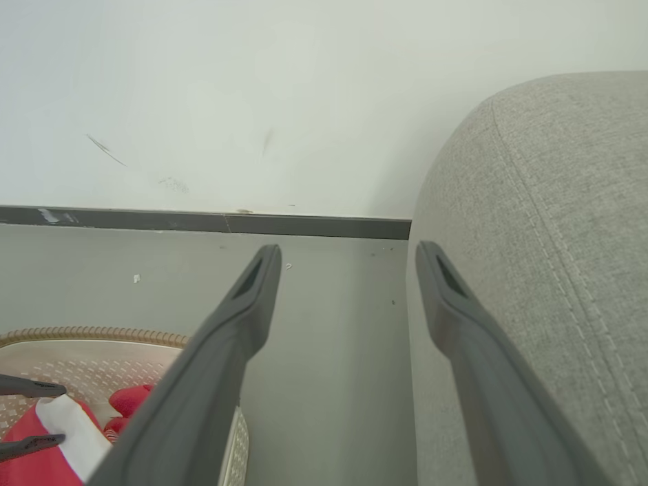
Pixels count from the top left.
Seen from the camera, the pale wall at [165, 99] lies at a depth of 422 mm.
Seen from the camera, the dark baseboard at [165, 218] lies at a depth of 588 mm.
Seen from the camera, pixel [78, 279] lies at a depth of 549 mm.
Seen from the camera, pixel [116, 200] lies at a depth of 575 mm.
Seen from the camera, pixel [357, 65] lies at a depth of 361 mm.
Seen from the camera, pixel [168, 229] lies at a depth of 605 mm.
